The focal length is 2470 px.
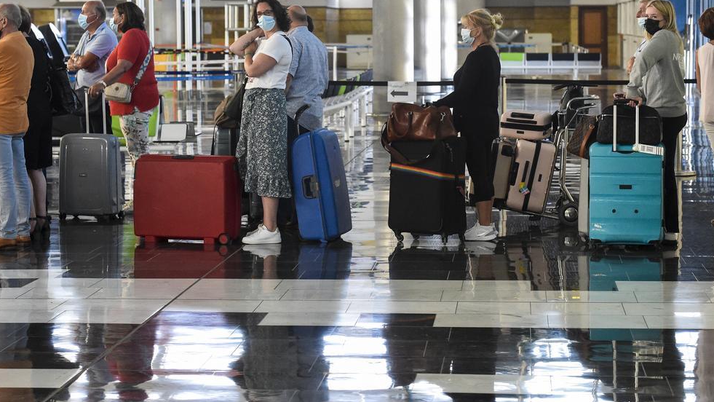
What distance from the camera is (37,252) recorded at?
14588mm

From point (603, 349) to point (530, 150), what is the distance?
7244 millimetres

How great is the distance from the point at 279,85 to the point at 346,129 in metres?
16.4

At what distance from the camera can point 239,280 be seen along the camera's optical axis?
12.6 m

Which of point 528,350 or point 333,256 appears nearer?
point 528,350

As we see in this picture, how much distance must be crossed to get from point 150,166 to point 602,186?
274 cm

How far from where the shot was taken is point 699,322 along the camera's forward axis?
10353 mm

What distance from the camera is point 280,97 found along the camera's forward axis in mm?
14483

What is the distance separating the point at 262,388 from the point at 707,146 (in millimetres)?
20857

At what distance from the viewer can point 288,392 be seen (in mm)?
8357

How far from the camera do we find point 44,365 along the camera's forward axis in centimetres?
921

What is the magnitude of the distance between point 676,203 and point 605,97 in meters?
32.3

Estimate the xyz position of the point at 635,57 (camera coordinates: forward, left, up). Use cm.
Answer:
(1525, -171, 89)

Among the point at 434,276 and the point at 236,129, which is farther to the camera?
the point at 236,129

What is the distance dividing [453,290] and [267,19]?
288 cm

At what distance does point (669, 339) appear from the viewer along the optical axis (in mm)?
9727

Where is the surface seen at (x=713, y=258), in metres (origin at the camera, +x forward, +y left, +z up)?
(13.67, -1.97, -0.32)

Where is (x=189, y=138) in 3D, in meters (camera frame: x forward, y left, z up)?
(19.95, 1.35, 0.50)

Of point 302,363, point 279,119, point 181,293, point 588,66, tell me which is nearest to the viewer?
point 302,363

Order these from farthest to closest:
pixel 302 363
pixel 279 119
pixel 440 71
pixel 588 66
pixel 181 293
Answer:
pixel 588 66 > pixel 440 71 > pixel 279 119 > pixel 181 293 > pixel 302 363

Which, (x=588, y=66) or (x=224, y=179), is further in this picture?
(x=588, y=66)

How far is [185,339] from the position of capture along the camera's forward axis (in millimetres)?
10010

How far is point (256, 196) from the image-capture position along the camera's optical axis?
16.5 metres
